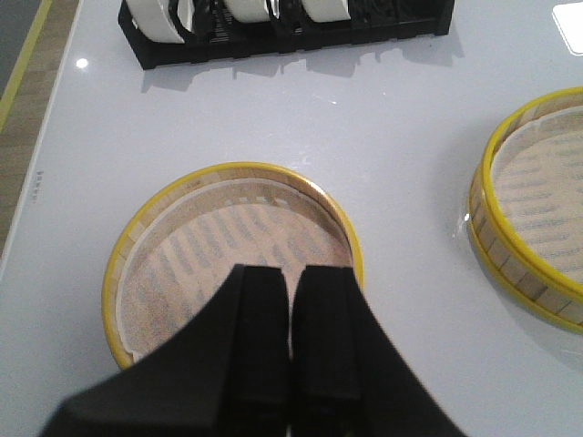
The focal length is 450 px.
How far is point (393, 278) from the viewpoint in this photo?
0.417 m

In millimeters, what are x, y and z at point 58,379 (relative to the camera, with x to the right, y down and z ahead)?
(-212, 164, 408)

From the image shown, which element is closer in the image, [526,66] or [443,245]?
[443,245]

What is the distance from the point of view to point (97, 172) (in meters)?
0.526

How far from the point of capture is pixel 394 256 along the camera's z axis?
428mm

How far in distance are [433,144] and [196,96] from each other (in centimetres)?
29.5

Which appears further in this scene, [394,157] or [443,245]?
[394,157]

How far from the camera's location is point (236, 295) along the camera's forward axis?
0.098 meters

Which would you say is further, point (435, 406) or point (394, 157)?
point (394, 157)

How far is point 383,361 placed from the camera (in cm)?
8.1

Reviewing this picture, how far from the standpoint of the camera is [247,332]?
8.8 cm

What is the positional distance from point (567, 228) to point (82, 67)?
613mm

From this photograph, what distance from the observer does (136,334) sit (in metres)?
0.397

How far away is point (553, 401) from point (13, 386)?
0.460m

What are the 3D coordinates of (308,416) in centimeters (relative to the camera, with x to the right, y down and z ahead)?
(0.3, 3.6, 7.4)

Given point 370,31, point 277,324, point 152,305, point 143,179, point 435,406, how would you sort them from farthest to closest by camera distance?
point 370,31 > point 143,179 > point 152,305 > point 277,324 > point 435,406

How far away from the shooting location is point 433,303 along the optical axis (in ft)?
1.310

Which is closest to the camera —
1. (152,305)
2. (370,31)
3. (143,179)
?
(152,305)

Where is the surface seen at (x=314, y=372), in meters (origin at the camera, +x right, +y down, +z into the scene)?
(0.004, 0.030, 0.077)

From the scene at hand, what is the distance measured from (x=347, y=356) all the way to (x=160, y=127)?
20.20 inches

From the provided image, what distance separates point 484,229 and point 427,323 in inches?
3.75

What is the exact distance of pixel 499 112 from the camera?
1.628 ft

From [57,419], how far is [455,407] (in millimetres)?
362
